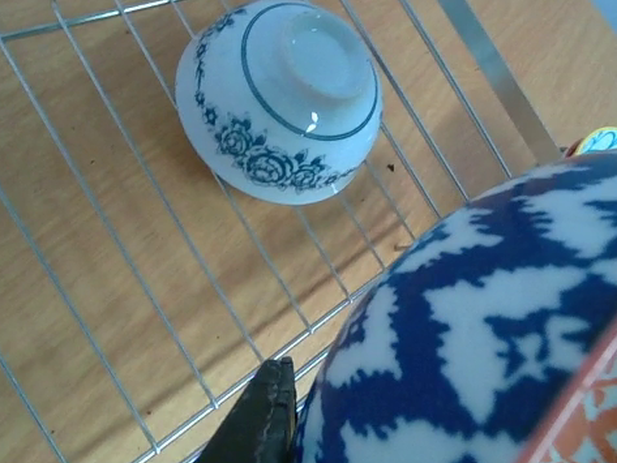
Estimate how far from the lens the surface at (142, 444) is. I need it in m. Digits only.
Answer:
0.240
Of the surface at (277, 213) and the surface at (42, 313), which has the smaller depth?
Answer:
surface at (42, 313)
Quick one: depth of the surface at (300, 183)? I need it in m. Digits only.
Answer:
0.258
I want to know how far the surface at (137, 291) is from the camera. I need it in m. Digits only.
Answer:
0.256
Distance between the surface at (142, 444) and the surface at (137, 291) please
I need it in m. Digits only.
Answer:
0.070
